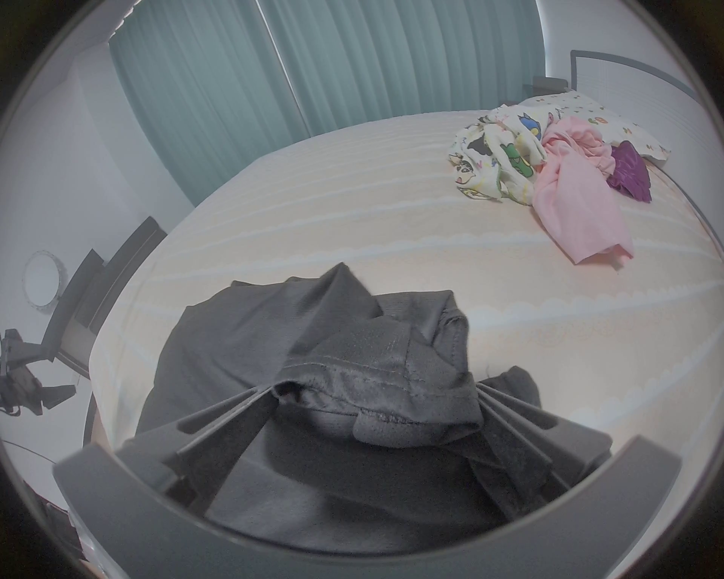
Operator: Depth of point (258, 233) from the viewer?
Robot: 276 mm
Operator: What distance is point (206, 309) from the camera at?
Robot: 163 mm
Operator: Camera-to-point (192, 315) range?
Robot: 169 mm
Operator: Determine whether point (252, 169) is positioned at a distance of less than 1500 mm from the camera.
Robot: Yes
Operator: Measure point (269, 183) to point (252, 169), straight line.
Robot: 560 mm
